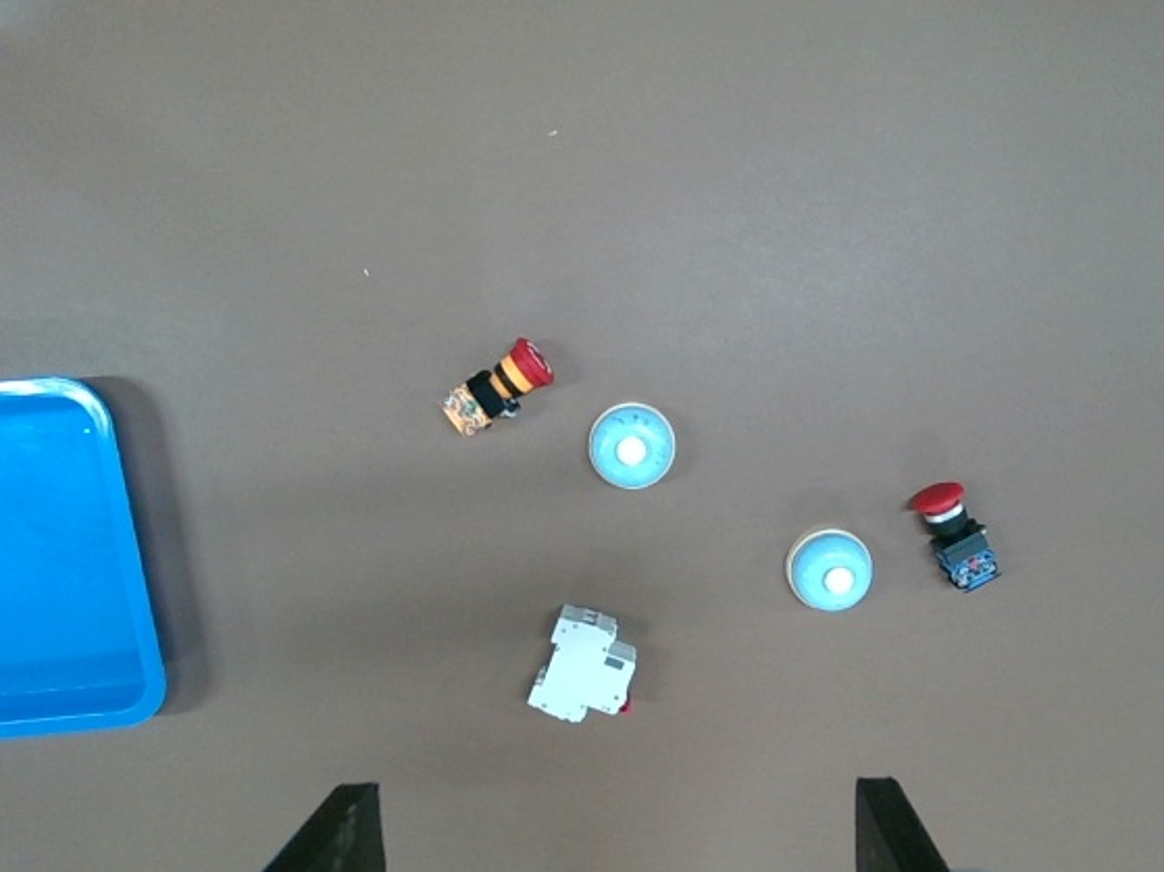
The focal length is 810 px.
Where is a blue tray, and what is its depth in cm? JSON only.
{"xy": [80, 656], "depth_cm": 62.2}
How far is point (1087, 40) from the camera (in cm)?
55.8
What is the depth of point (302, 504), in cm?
60.7
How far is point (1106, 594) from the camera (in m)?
0.63
